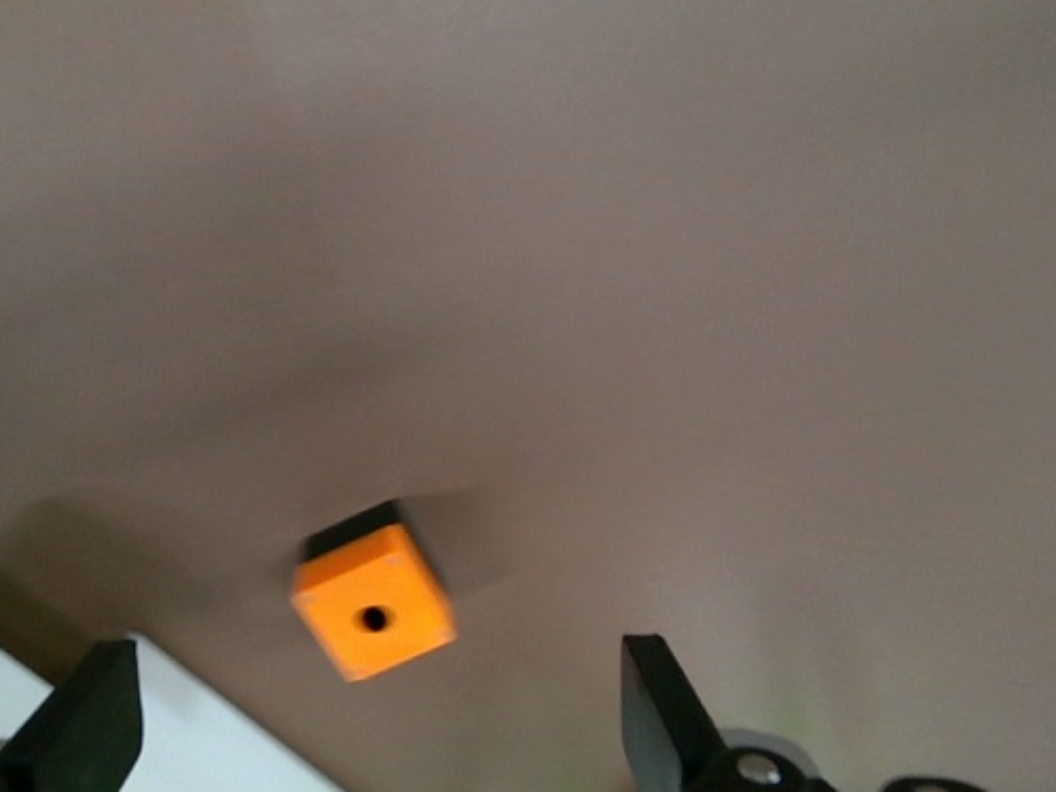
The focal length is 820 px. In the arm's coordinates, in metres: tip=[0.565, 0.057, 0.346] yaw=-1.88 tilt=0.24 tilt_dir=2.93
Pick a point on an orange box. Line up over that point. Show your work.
Orange box: at (371, 600)
Going straight down, the gripper lands at: (396, 245)
Error right in the image ≈ -0.021 m
Error up in the image ≈ -0.210 m
Image right, in the arm's axes = (cos(yaw), sin(yaw)) = (cos(-1.88), sin(-1.88)) = (-0.304, -0.953)
Image up, in the arm's axes = (-sin(yaw), cos(yaw)) = (0.953, -0.304)
Move = error right × image right + error up × image up = -0.021 × (-0.304, -0.953) + (-0.210) × (0.953, -0.304) = (-0.194, 0.084) m
Goal = tip + move = (0.565, 0.057) + (-0.194, 0.084) = (0.371, 0.141) m
Distance to move = √((-0.194)² + 0.084²) = 0.211 m
Lined up to begin with (within 0.02 m)? 0.211 ≥ 0.02, so no
